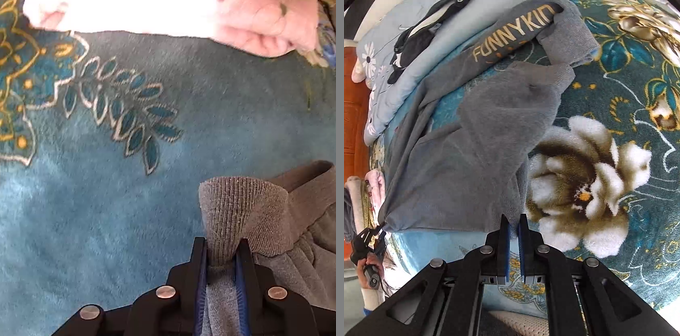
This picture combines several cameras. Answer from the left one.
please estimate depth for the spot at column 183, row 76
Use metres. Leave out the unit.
0.210
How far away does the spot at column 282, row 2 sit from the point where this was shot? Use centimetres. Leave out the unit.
18.7
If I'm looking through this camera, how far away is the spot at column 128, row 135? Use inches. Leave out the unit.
7.2
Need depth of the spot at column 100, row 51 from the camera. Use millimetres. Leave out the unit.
179
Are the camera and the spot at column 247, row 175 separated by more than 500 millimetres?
No.
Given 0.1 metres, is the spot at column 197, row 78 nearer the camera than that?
No.
